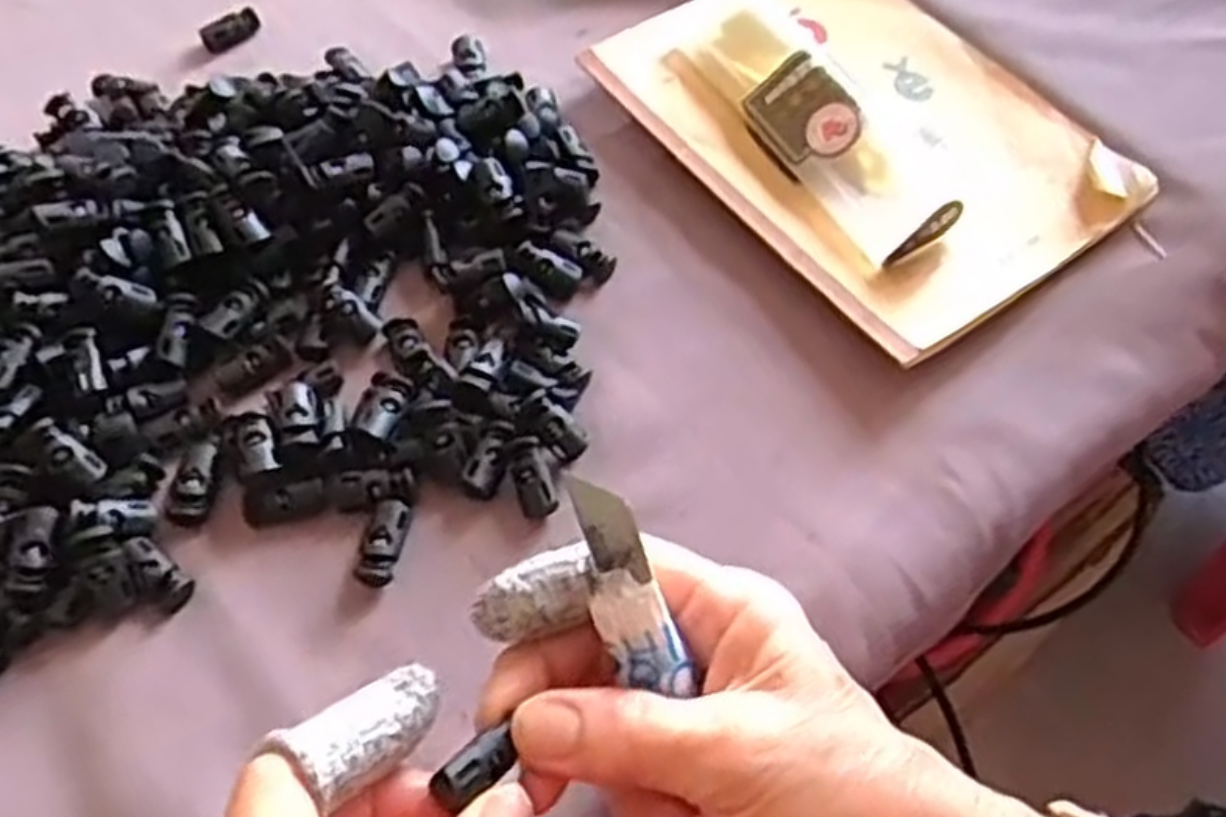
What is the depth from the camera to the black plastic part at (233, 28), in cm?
50.7
